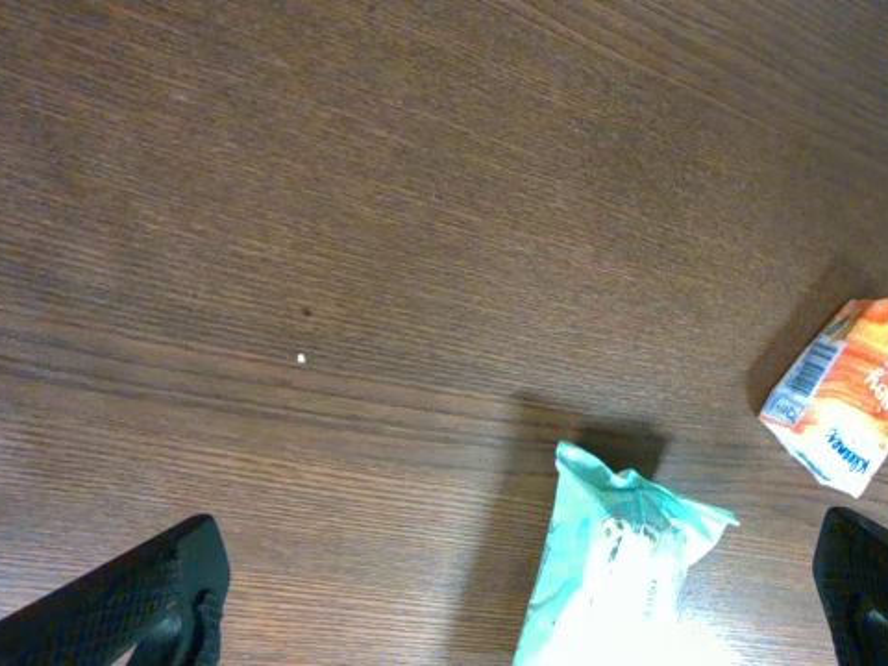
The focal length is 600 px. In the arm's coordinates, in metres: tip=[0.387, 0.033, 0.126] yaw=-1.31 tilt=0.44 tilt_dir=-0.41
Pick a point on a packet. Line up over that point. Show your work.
Packet: pixel (846, 400)
Going straight down, the gripper lands at: (418, 381)
Offset right in the picture ≈ 0.179 m
Offset up in the picture ≈ -0.012 m
Picture right, in the arm's axes = (cos(yaw), sin(yaw)) = (cos(-1.31), sin(-1.31)) = (0.258, -0.966)
Picture up, in the arm's axes = (-sin(yaw), cos(yaw)) = (0.966, 0.258)
Move = offset right · picture right + offset up · picture up = 0.179 · (0.258, -0.966) + (-0.012) · (0.966, 0.258) = (0.035, -0.176) m
Goal = tip + move = (0.387, 0.033) + (0.035, -0.176) = (0.422, -0.143) m
Distance to move = √(0.035² + (-0.176)²) = 0.179 m
Lined up already (within 0.02 m)? 0.179 ≥ 0.02, so no
